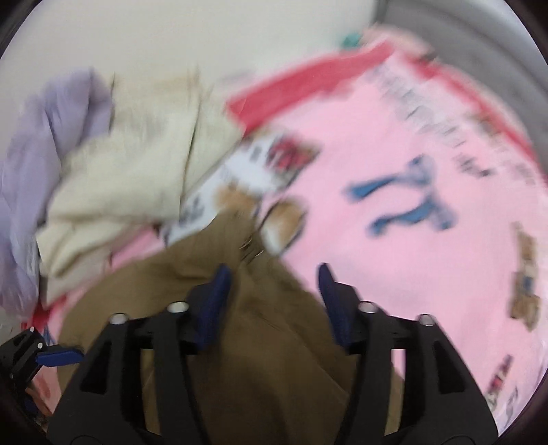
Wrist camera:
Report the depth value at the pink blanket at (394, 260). 21.8 cm
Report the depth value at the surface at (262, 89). 42.0 cm
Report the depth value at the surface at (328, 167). 29.2 cm
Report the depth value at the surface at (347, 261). 22.3 cm
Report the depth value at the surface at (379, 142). 32.3 cm
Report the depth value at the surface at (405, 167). 29.1 cm
